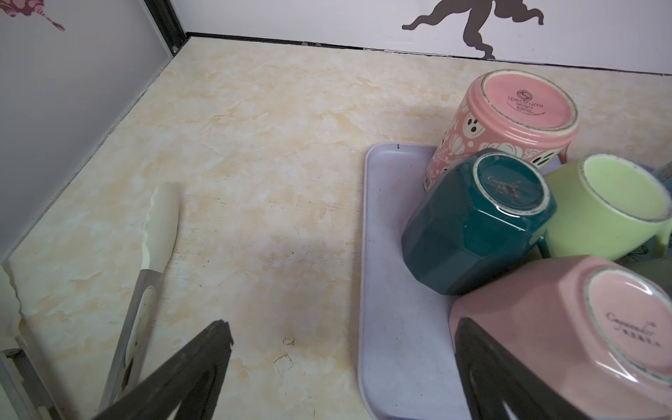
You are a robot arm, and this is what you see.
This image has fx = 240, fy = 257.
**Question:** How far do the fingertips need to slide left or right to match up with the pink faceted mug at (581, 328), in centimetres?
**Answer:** right 11.4 cm

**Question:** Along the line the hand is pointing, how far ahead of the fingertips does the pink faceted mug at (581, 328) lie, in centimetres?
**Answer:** roughly 1.0 cm

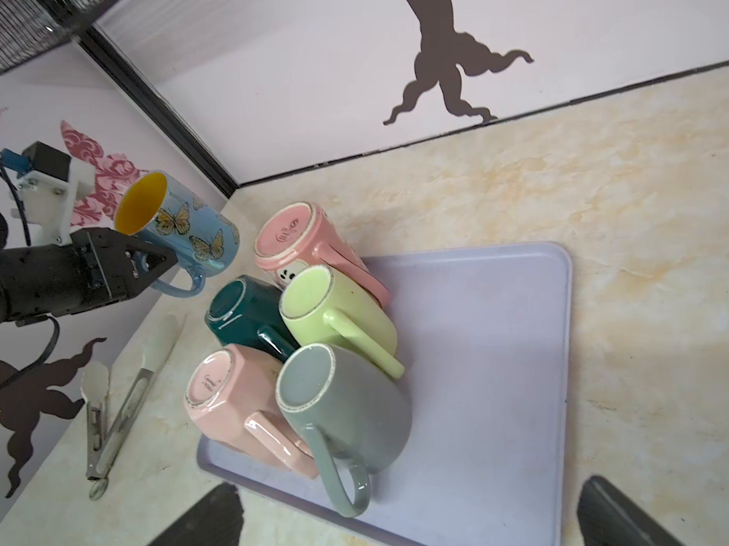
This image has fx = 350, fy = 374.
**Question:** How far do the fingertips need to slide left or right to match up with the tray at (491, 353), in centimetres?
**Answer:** right 7.2 cm

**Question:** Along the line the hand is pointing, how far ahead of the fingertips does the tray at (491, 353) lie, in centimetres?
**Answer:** roughly 20.7 cm

